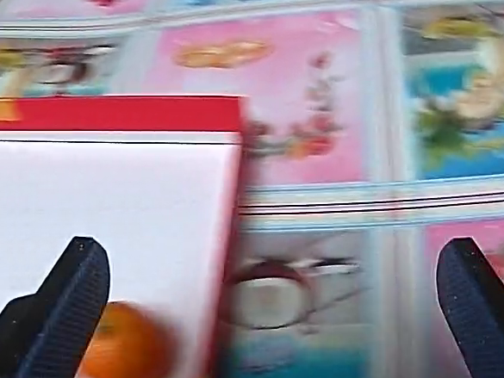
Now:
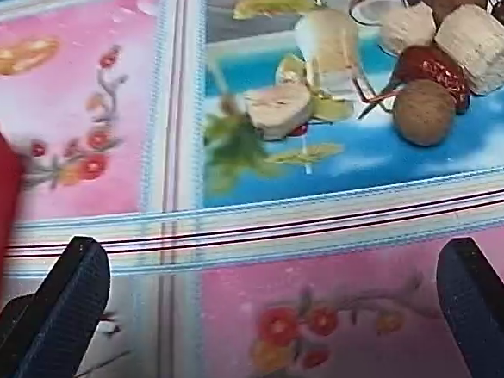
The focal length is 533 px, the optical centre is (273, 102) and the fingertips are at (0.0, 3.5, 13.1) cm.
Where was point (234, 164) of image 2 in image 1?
[440, 148]
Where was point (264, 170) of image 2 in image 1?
[464, 153]
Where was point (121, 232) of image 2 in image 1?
[353, 196]
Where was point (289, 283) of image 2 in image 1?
[492, 237]
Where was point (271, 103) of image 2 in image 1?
[473, 103]
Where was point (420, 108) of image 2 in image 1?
out of view
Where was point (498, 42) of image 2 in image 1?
out of view
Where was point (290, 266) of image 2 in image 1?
[493, 224]
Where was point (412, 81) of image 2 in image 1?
out of view
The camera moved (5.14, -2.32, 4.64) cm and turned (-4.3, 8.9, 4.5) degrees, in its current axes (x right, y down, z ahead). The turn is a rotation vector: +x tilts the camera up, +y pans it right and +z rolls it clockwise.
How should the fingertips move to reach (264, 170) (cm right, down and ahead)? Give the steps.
Same point in image 1: (464, 153)
Lens distortion: too large to triangulate
Estimated depth ≈ 18.2 cm
Right of the camera = (x - centre x) · depth / focal length = (264 - 273) · 18.2 / 533 = -0.3 cm
Down from the camera = (y - centre y) · depth / focal length = (170 - 102) · 18.2 / 533 = 2.3 cm
Offset = (right, down, depth) - fingertips = (-0.3, 2.3, 18.2) - (0.0, 3.5, 13.1) = (-0.3, -1.2, 5.1) cm
Between the fingers? no
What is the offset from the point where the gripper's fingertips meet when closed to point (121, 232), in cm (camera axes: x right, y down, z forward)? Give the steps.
Same point in image 1: (353, 196)
Lens distortion: small
With the camera's turn undone = (353, 196) rotated by (4.3, -8.9, -4.5) degrees = (275, 151)
Parallax in x = 275 - 121 = 154 px
Pixels from centre = 275 - 273 = 2 px
Depth = (focal length · move right - pixels from centre · move ahead) / parallax = (533 · 5.14 - 2 · 4.64) / 154 = (2739.62 - 9.28) / 154 = 2730.34 / 154 = 17.7 cm
Right of the camera ≈ -5.3 cm
Down from the camera ≈ 4.5 cm
Offset = (right, down, depth) - fingertips = (-5.3, 4.5, 17.7) - (0.0, 3.5, 13.1) = (-5.3, 1.0, 4.6) cm
Between the fingers? no
